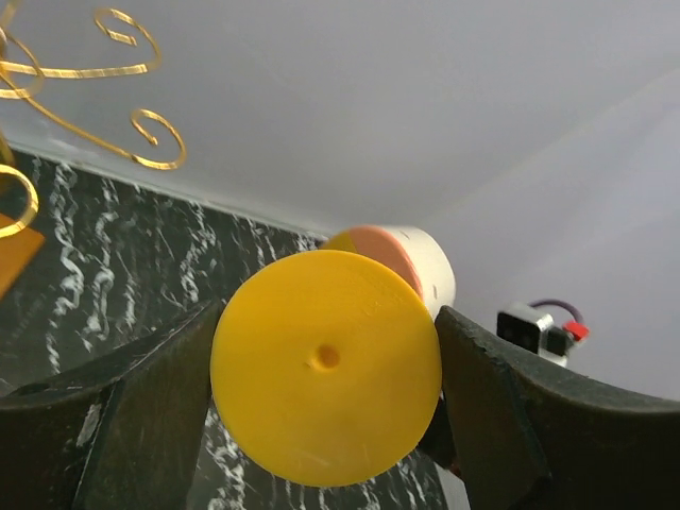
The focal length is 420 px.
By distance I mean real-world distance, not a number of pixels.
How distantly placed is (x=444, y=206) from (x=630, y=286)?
437 millimetres

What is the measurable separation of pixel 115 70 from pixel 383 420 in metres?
0.605

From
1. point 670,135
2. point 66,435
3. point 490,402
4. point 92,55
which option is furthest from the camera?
point 670,135

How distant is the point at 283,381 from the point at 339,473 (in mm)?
30

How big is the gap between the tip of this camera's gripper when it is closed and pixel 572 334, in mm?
294

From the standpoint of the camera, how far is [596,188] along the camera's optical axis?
824 mm

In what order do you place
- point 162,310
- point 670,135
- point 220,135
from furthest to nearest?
1. point 670,135
2. point 220,135
3. point 162,310

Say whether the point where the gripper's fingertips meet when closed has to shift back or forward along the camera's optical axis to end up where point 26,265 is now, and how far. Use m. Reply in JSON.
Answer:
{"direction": "forward", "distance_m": 0.348}

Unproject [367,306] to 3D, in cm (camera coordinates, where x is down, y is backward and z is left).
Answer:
(1.4, -12.4, -1.0)

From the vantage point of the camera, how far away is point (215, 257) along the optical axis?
2.413 feet

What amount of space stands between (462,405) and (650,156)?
0.890 m

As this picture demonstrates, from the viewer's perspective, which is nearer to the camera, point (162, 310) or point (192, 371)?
point (192, 371)

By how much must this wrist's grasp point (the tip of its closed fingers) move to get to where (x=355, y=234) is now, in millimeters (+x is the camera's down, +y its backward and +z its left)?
(-60, -589, -43)

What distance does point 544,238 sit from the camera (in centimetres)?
87.8

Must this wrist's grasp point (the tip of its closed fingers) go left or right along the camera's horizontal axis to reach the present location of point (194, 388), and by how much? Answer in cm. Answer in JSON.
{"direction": "left", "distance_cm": 3.7}

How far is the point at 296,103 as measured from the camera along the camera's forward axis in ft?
2.221

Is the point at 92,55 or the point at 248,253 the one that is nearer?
the point at 92,55

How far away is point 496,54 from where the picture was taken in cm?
68.3

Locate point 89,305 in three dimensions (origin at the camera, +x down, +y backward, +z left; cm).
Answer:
(6.3, -54.1, 31.8)

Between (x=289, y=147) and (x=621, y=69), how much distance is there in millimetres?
642

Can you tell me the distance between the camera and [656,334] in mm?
711

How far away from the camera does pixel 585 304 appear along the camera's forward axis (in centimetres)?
79.9

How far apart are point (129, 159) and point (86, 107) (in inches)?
4.17

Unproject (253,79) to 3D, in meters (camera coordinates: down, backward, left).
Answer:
(-0.267, -0.620, 0.118)

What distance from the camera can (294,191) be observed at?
86.8 cm

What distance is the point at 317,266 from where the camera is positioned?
0.411 feet
